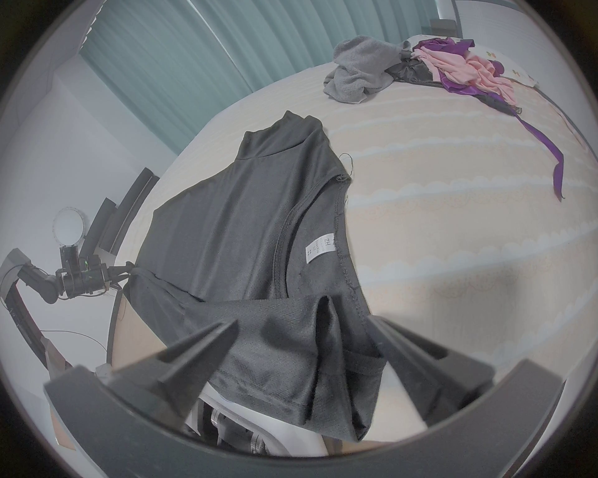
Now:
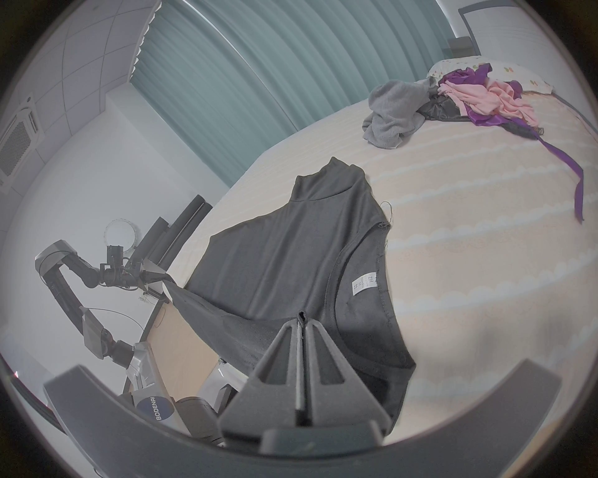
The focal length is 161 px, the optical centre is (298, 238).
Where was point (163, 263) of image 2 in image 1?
[114, 250]
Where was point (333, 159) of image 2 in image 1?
[287, 112]
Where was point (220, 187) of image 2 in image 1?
[170, 158]
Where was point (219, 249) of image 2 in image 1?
[162, 224]
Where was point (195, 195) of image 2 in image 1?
[143, 169]
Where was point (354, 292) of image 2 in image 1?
[308, 259]
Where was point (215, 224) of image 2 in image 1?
[159, 197]
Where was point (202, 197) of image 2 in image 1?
[150, 170]
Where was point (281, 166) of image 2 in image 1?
[232, 127]
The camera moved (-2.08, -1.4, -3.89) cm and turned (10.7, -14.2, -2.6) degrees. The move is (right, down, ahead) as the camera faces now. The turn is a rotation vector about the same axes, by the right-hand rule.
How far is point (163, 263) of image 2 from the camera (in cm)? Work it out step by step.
Match in image 1: (114, 250)
Lens distortion: too large to triangulate
Estimated depth ≈ 175.3 cm
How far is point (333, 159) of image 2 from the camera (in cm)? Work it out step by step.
Match in image 1: (287, 112)
Lens distortion: too large to triangulate
Estimated depth ≈ 38.8 cm
